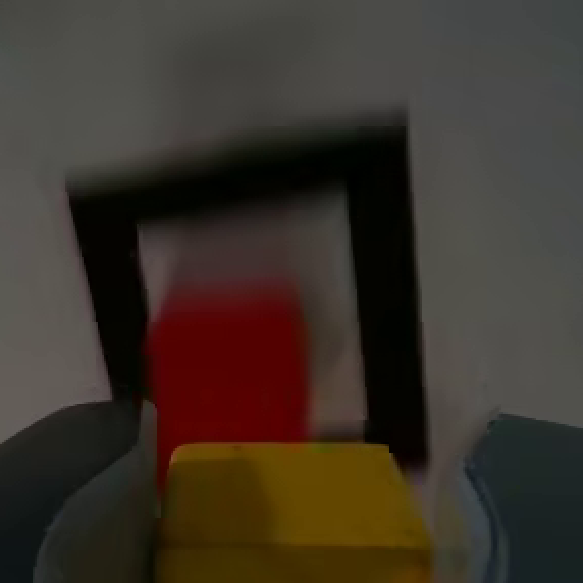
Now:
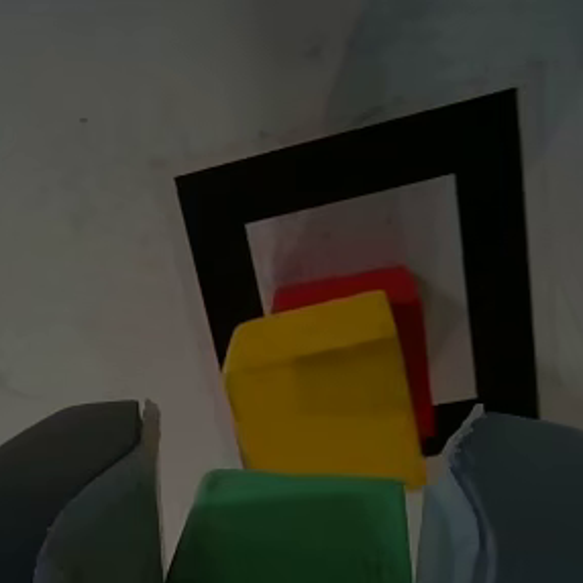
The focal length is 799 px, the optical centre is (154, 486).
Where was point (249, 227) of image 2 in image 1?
[141, 242]
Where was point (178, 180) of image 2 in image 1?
[71, 194]
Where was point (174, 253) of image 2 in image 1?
[64, 265]
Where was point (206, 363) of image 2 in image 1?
[96, 380]
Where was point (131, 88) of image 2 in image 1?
[23, 93]
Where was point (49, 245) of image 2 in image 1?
out of view
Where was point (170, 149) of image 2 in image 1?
[61, 158]
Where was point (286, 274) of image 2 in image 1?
[177, 292]
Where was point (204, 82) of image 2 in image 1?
[97, 91]
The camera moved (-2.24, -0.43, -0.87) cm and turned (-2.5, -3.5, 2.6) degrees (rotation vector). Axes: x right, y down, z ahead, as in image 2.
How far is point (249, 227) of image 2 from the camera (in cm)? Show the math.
In image 1: (141, 242)
Lens distortion: small
With the camera's turn undone = (141, 242) rotated by (2.5, 3.5, -2.6) degrees = (178, 203)
Parallax in x = 178 - 249 = -71 px
Pixels from centre = 178 - 154 = 24 px
Depth = (focal length · move right - pixels from centre · move ahead) / parallax = (799 · (-2.24) - 24 · (-0.87)) / (-71) = (-1789.76 - (-20.88)) / (-71) = -1768.88 / (-71) = 24.9 cm
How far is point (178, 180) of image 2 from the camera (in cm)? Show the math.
In image 1: (71, 194)
Lens distortion: small
With the camera's turn undone = (71, 194) rotated by (2.5, 3.5, -2.6) degrees = (105, 158)
Parallax in x = 105 - 178 = -73 px
Pixels from centre = 105 - 154 = -49 px
Depth = (focal length · move right - pixels from centre · move ahead) / parallax = (799 · (-2.24) - (-49) · (-0.87)) / (-73) = (-1789.76 - 42.63) / (-73) = -1832.39 / (-73) = 25.1 cm
